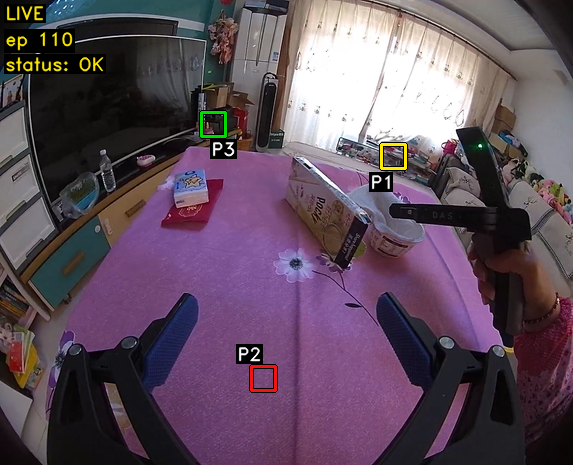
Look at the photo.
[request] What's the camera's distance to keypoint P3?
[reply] 1.66 m
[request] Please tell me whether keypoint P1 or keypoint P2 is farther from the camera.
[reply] Keypoint P1
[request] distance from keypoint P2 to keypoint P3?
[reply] 1.95 m
